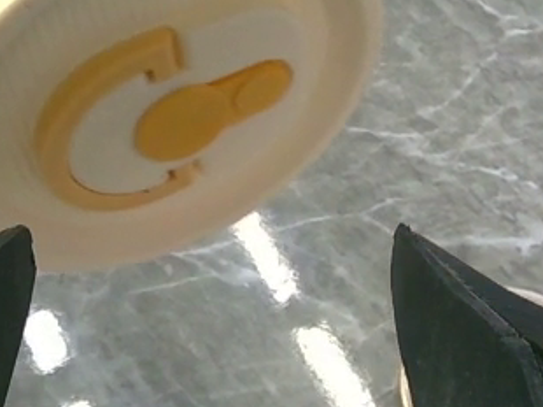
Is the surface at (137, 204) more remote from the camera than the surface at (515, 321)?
yes
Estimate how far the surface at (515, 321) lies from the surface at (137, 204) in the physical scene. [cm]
11.0
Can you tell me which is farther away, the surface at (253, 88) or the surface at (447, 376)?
surface at (253, 88)
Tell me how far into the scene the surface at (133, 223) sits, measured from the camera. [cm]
18.8
